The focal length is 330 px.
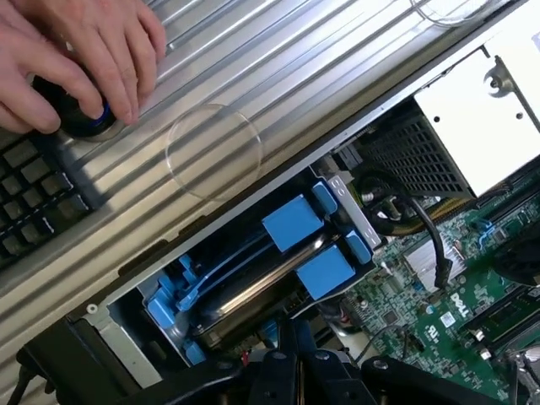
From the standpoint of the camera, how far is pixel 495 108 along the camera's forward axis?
0.167m

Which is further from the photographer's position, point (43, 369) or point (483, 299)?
point (483, 299)

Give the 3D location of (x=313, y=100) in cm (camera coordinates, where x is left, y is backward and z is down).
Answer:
(-4.4, -33.3, -10.6)

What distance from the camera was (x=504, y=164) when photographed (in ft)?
0.555

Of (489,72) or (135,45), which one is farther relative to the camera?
(135,45)

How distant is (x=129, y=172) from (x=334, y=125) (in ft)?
0.693

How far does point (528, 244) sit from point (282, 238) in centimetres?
25.6

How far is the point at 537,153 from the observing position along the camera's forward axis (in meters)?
0.169

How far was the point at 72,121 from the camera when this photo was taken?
0.946 feet

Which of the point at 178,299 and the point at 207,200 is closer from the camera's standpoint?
the point at 178,299

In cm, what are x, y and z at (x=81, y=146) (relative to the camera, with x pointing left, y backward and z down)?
(18.6, -32.7, -6.0)

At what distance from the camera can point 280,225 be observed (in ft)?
0.575

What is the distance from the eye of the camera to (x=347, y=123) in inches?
6.30

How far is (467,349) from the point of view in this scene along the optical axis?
0.331m

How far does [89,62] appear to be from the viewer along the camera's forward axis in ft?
0.830

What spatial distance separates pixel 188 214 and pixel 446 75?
252 mm

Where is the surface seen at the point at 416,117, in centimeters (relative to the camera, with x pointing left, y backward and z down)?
(-7.7, -17.3, -4.6)

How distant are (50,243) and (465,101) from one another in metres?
0.368

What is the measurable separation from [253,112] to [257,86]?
1.03 inches

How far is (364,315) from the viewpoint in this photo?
32.5 cm

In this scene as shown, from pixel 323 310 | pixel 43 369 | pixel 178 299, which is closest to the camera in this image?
pixel 43 369

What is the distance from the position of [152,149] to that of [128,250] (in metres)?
0.104

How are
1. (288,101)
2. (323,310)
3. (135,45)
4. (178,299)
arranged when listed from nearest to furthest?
(178,299)
(135,45)
(323,310)
(288,101)
